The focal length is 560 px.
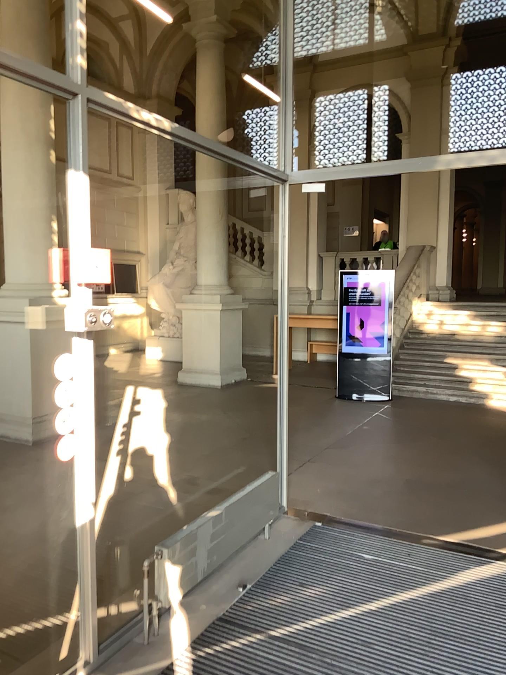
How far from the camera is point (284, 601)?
2811 millimetres

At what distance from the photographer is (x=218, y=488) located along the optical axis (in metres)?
4.43

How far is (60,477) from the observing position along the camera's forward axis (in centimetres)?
450

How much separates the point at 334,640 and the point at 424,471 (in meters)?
2.52

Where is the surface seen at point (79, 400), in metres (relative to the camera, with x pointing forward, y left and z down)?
(2.16, 0.67, 0.27)

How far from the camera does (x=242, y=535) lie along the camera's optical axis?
126 inches

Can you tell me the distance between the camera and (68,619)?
96.5 inches

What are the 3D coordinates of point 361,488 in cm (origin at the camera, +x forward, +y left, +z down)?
(440, -86, 124)

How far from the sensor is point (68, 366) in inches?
84.6

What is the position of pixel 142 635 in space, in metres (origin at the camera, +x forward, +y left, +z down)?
(2.52, 0.49, 1.37)

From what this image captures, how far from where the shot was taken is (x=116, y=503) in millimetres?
3906

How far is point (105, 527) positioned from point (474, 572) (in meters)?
2.22

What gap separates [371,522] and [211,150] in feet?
8.48

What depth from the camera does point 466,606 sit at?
9.09 feet

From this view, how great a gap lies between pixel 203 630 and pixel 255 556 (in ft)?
2.32

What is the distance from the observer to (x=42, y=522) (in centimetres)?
369
